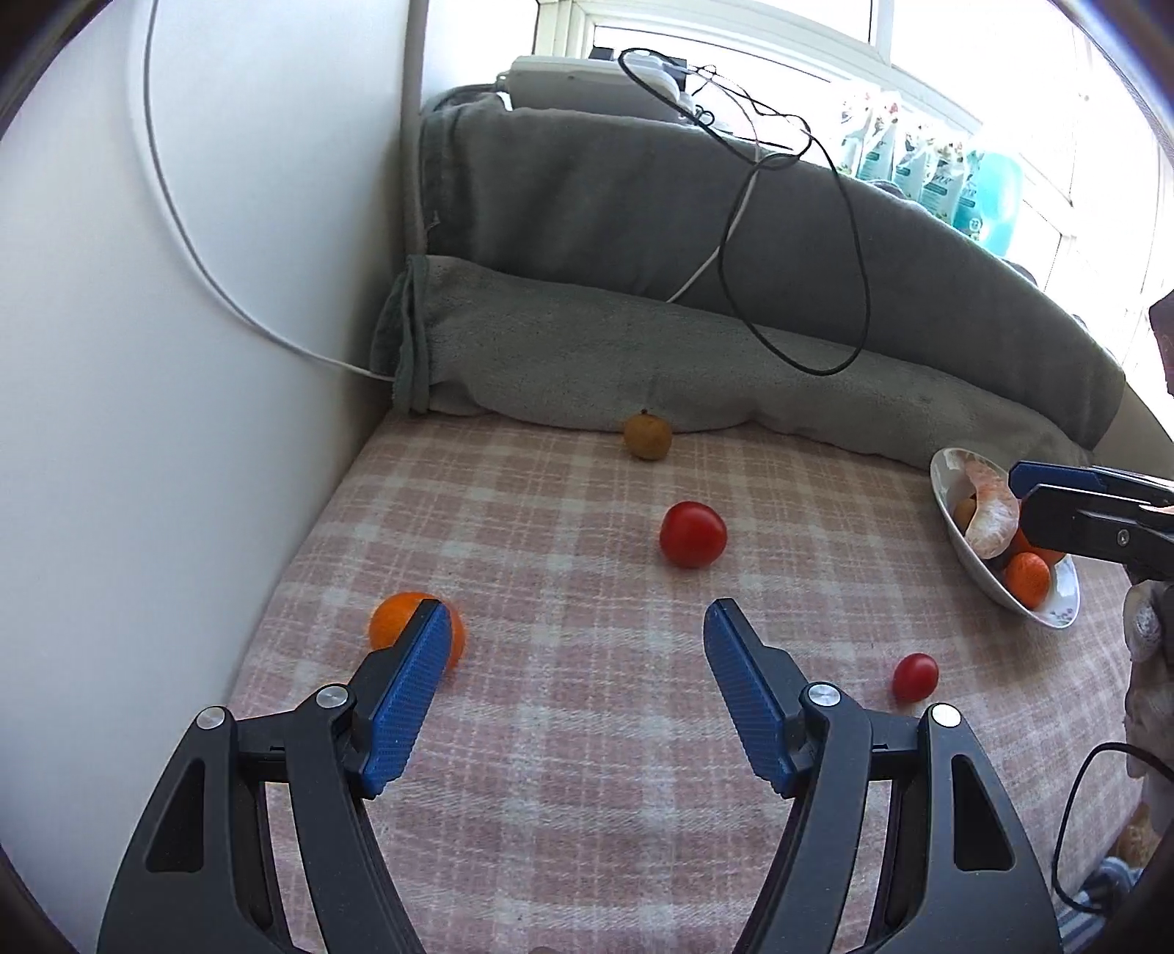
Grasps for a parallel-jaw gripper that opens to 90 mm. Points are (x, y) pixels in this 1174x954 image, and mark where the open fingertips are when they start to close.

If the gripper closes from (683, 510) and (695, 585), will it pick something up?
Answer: Yes

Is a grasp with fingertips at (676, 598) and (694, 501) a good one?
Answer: Yes

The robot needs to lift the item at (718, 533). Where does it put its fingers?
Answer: [[616, 531], [757, 551]]

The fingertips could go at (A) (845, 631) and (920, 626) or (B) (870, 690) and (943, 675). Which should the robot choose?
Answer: B

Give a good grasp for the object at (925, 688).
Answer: [[889, 647], [930, 718]]

